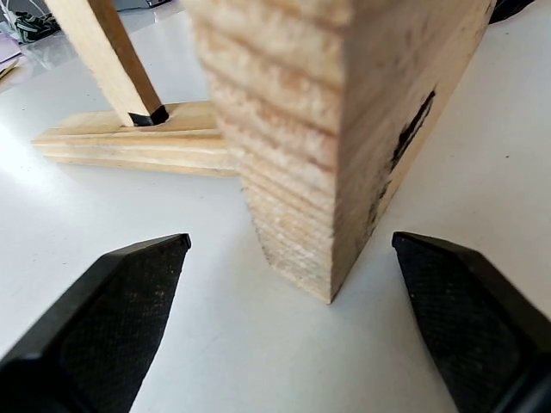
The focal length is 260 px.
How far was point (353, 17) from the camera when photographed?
0.115 feet

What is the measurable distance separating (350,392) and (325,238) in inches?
1.90

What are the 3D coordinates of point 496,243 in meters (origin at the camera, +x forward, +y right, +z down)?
(0.099, 0.081, 0.008)

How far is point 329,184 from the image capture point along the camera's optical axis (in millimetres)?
54

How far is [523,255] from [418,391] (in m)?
0.063

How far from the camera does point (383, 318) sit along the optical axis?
0.090m

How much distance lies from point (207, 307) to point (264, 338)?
2.7cm

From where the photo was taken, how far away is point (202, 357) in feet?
0.301

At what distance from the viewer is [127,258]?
6.6 cm

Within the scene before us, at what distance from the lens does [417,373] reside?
0.257ft

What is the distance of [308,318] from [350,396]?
2.6cm

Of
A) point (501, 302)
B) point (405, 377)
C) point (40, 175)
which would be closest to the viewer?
point (501, 302)

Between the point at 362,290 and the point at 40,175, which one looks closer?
the point at 362,290

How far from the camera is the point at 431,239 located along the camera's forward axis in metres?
0.081

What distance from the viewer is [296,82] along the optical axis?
43 millimetres

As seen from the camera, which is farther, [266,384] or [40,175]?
[40,175]

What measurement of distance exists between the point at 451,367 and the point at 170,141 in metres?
0.164

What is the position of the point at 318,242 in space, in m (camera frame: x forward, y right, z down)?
(0.072, 0.010, 0.005)

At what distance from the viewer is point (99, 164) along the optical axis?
193 mm

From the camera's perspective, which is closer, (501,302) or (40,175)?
(501,302)

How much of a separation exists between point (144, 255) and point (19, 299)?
0.351 feet

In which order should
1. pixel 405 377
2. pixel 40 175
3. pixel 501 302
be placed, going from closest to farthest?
pixel 501 302
pixel 405 377
pixel 40 175

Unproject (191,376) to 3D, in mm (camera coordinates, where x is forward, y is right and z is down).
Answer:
(88, -31, 52)
